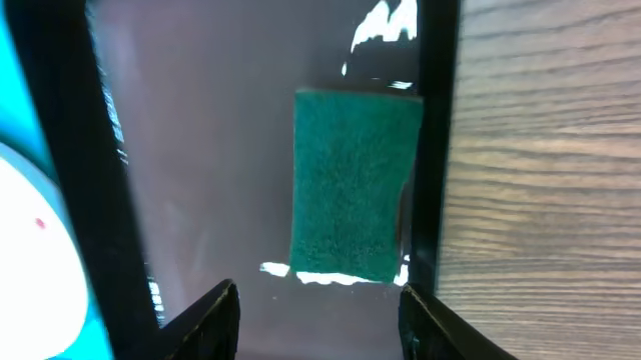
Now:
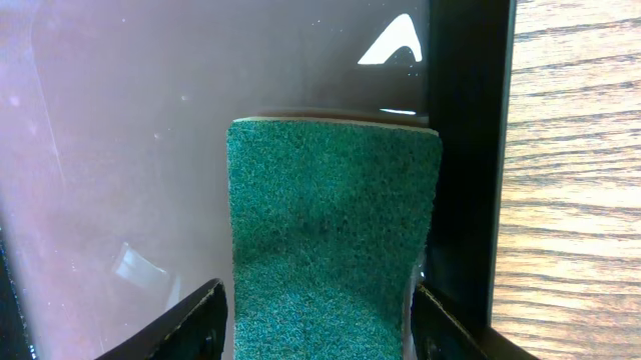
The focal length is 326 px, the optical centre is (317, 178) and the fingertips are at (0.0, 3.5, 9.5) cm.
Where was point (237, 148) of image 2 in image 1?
[301, 111]
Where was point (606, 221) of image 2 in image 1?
[535, 162]
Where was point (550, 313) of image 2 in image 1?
[497, 225]
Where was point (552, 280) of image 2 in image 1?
[498, 202]
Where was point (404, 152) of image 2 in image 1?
[399, 116]
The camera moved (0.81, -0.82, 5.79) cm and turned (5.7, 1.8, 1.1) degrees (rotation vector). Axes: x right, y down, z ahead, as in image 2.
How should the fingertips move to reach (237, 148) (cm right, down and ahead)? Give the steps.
In image 1: (301, 111)
Lens distortion: small
With the camera's turn undone = (301, 111) rotated by (-5.7, -1.8, -1.1) degrees = (290, 145)
Disparity in x = 290 - 237 = 53 px
Pixels from centre = 290 - 317 = -27 px
Depth = (focal length · move right - pixels from centre · move ahead) / disparity = (326 · 0.81 - (-27) · 5.79) / 53 = (264.06 - (-156.33)) / 53 = 420.39 / 53 = 7.9 cm
Right of the camera = (x - centre x) · depth / focal length = (237 - 317) · 7.9 / 326 = -1.9 cm
Down from the camera = (y - centre y) · depth / focal length = (148 - 178) · 7.9 / 326 = -0.7 cm
Offset = (right, down, depth) - fingertips = (-1.9, -0.7, 7.9) - (0.0, 3.5, 9.5) = (-1.9, -4.2, -1.6) cm
Between the fingers? no
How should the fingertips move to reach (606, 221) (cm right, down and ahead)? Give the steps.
In image 1: (535, 162)
Lens distortion: small
With the camera's turn undone = (535, 162) rotated by (-5.7, -1.8, -1.1) degrees = (520, 190)
Disparity in x = 520 - 606 = -86 px
Pixels from centre = 520 - 317 = 203 px
Depth = (focal length · move right - pixels from centre · move ahead) / disparity = (326 · 0.81 - 203 · 5.79) / (-86) = (264.06 - 1175.37) / (-86) = -911.31 / (-86) = 10.6 cm
Right of the camera = (x - centre x) · depth / focal length = (606 - 317) · 10.6 / 326 = 9.4 cm
Down from the camera = (y - centre y) · depth / focal length = (221 - 178) · 10.6 / 326 = 1.4 cm
Offset = (right, down, depth) - fingertips = (9.4, 1.4, 10.6) - (0.0, 3.5, 9.5) = (9.4, -2.1, 1.1) cm
Between the fingers? no
